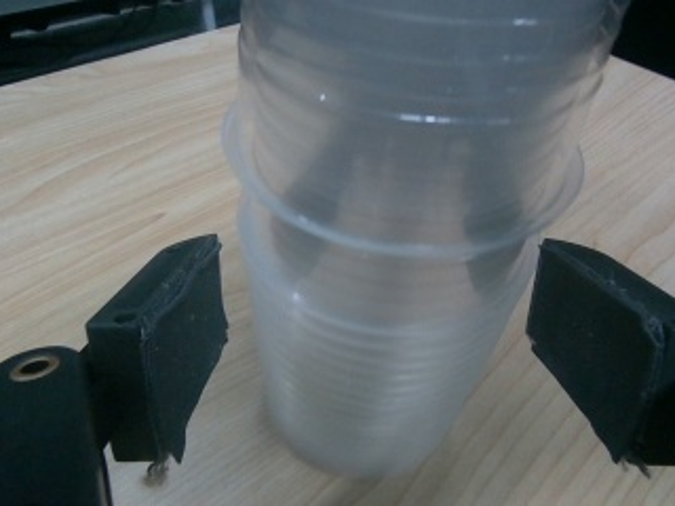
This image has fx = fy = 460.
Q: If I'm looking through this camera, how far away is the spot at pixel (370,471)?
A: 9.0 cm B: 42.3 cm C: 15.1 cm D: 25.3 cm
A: C
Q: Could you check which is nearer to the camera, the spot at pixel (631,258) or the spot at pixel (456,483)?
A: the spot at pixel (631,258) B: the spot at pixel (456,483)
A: B
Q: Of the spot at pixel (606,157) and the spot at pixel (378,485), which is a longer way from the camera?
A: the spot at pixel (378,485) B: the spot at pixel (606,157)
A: B
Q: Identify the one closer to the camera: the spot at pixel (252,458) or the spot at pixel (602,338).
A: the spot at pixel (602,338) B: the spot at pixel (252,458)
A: A
